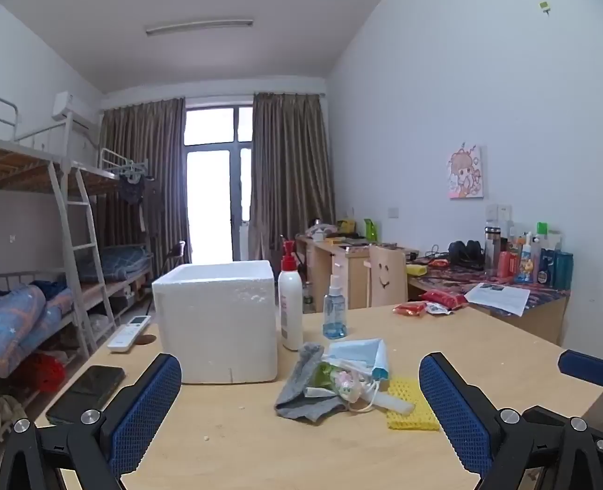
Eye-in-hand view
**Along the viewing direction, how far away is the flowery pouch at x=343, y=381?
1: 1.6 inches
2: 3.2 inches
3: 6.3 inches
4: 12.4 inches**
4

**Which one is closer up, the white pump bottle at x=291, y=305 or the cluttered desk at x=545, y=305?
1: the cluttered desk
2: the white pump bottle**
2

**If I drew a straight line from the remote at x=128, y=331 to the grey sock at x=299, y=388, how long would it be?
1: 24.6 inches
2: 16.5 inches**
2

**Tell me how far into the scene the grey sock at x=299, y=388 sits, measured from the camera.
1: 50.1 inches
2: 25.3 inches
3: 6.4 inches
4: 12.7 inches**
4

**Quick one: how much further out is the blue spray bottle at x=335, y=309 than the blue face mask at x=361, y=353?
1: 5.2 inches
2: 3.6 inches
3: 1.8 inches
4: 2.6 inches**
1

